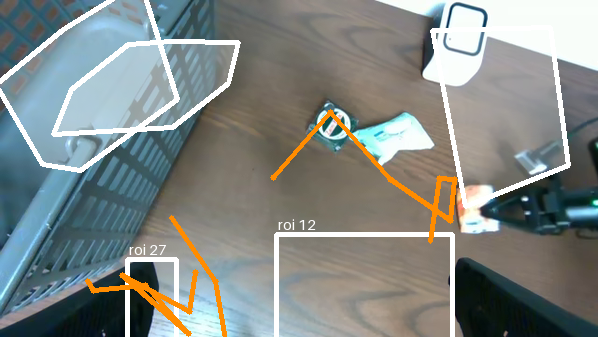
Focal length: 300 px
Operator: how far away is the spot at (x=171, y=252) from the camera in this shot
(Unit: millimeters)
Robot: 435
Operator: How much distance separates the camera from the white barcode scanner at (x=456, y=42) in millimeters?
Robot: 514
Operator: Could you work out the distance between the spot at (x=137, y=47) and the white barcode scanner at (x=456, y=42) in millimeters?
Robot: 530
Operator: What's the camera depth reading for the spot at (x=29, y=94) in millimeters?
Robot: 435
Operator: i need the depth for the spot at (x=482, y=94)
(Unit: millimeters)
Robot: 583
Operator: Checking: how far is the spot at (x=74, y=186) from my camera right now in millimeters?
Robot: 185
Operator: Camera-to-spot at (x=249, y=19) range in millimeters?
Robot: 550
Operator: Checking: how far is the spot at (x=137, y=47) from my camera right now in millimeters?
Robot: 484
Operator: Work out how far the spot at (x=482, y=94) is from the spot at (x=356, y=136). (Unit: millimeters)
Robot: 286
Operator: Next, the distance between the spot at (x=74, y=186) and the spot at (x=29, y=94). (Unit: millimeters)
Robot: 375
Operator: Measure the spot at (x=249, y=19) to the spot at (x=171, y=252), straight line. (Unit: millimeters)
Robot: 419
